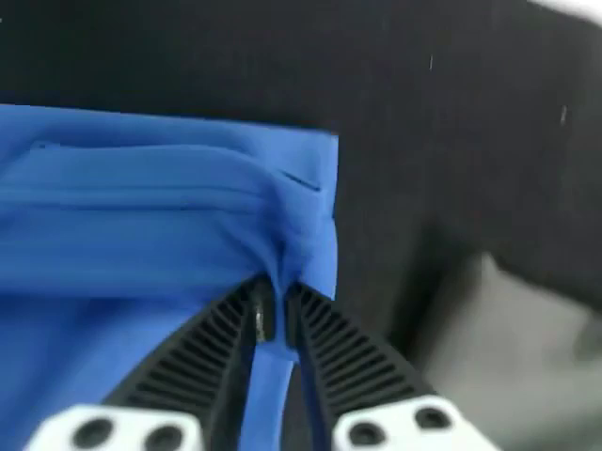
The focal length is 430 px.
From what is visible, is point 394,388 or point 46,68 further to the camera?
point 46,68

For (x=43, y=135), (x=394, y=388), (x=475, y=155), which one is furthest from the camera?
(x=475, y=155)

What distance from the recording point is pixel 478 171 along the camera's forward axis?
193 millimetres

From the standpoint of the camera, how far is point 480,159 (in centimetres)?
19.4

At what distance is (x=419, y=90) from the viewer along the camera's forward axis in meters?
0.196

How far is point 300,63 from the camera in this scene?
0.191 meters

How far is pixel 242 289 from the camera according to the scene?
0.125 meters

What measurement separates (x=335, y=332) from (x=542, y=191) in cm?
14.3

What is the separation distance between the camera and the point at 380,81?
19.4 centimetres

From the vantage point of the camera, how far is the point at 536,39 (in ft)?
0.686

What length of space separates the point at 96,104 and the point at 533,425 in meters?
0.212

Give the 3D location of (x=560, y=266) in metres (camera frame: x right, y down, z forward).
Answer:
(0.116, 0.021, 0.190)

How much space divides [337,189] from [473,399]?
0.313 ft

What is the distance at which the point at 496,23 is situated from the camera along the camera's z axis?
20.8cm

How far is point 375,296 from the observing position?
17.8 centimetres

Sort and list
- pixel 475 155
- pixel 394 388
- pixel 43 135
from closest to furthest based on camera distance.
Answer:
pixel 394 388 → pixel 43 135 → pixel 475 155

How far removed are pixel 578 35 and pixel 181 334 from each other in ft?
0.770

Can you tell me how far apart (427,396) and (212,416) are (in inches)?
1.62

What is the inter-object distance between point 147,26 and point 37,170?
7.9 cm

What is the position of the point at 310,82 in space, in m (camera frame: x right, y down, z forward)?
(0.006, -0.061, 0.190)

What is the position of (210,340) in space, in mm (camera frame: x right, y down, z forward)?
(-20, 28, 100)
